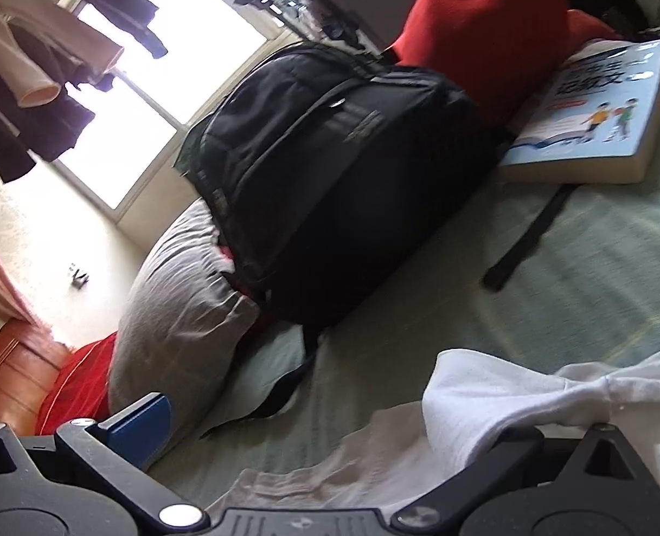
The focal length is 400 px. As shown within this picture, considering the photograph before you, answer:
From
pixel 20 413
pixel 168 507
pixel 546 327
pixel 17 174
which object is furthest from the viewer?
pixel 17 174

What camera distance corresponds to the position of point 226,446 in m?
0.47

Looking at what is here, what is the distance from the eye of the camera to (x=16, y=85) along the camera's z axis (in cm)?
100.3

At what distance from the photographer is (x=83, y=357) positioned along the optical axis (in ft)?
3.68

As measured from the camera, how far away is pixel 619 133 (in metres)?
0.29

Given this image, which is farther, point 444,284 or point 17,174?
point 17,174

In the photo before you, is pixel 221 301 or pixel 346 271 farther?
pixel 221 301

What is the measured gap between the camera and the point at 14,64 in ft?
3.27

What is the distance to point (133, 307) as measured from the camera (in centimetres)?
73.4

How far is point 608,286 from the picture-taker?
0.772 feet

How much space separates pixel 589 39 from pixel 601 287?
572 mm

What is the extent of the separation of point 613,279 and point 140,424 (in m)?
0.29

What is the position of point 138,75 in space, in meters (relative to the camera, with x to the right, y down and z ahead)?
(-1.112, -1.182, 2.025)

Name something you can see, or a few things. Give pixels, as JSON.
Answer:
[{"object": "sleeve", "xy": [505, 400]}]

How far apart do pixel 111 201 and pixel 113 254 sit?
0.40 metres

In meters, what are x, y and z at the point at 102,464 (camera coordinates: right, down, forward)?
(-0.045, 0.038, 0.063)

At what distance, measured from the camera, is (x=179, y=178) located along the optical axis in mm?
2274

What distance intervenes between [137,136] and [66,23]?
101.3cm
